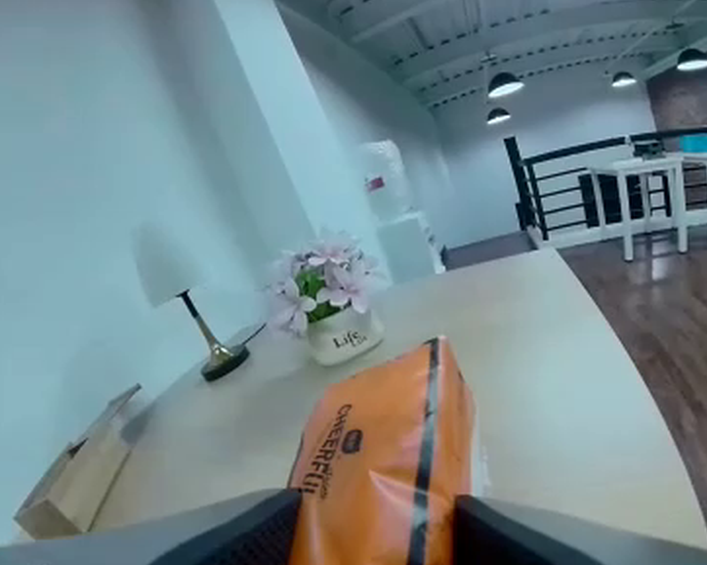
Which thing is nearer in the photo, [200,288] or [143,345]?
[143,345]

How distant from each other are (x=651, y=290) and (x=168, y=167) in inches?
101.57

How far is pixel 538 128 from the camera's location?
4.205 meters

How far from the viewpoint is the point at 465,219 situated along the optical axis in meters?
5.101

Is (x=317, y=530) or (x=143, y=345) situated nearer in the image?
(x=317, y=530)

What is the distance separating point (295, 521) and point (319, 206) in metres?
1.238

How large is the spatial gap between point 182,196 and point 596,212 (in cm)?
352.8

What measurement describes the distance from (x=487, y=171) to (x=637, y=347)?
175.35 inches

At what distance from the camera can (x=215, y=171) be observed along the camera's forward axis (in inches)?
45.03

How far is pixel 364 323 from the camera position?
452 mm

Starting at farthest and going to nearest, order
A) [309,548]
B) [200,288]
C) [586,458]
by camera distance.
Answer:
[200,288], [586,458], [309,548]

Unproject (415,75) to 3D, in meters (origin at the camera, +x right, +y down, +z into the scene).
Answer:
(0.866, -3.225, 4.214)

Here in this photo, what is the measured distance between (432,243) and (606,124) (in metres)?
4.632

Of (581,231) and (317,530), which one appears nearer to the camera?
(317,530)

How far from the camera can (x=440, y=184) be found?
4.565 meters

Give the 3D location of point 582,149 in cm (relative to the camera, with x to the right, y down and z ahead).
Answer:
(209.7, -136.6, 230.8)

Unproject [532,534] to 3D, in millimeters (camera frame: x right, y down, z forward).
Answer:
(50, 68, 54)

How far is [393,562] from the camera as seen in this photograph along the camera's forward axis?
68 millimetres

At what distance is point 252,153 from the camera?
1.145 meters

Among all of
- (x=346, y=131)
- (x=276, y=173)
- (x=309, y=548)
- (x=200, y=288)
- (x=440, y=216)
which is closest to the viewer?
(x=309, y=548)

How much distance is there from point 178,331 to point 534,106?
559.3cm

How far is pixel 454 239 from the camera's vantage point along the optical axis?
4.577 metres

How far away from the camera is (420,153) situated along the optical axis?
4.183 meters
